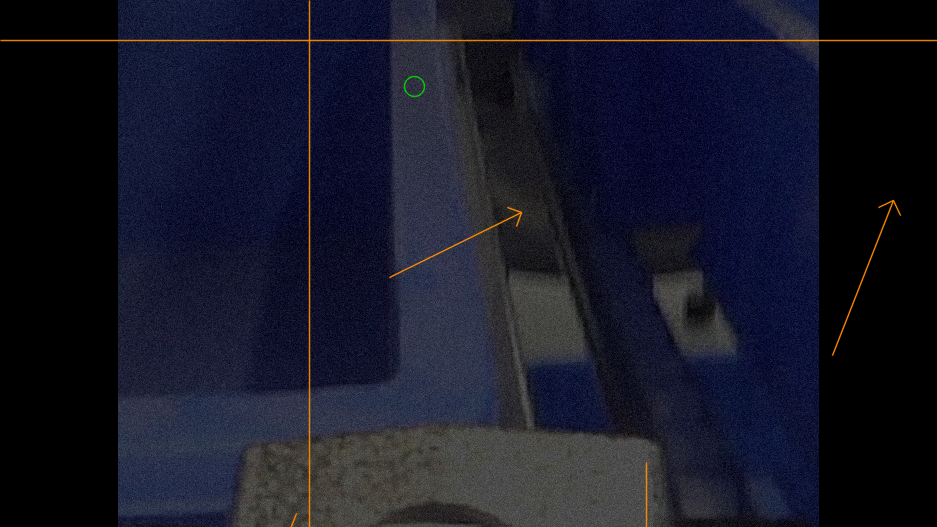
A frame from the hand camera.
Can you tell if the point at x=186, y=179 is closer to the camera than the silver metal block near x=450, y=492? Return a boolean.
False
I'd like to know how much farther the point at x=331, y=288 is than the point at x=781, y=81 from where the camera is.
About 4.9 in.
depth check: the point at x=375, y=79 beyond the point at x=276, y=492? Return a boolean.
True
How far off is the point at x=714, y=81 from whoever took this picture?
About 25.3 in.
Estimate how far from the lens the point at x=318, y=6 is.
About 25.1 in.
